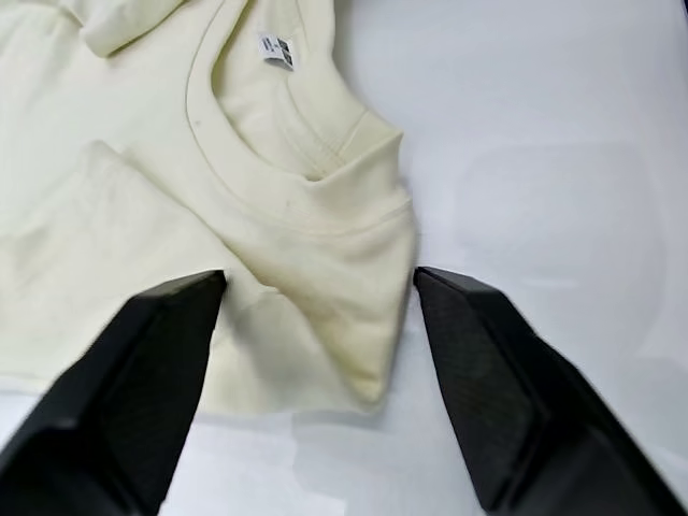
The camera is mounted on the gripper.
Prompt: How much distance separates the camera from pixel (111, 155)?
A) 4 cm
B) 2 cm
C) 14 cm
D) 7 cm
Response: C) 14 cm

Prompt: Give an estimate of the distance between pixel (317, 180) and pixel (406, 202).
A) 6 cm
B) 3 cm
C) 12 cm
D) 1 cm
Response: B) 3 cm

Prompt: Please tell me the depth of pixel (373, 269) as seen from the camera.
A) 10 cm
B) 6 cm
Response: A) 10 cm

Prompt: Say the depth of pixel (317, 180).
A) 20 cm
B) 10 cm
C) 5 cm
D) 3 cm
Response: B) 10 cm

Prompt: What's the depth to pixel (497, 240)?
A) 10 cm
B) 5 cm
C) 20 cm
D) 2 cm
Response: A) 10 cm

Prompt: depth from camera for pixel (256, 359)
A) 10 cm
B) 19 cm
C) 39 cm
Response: A) 10 cm

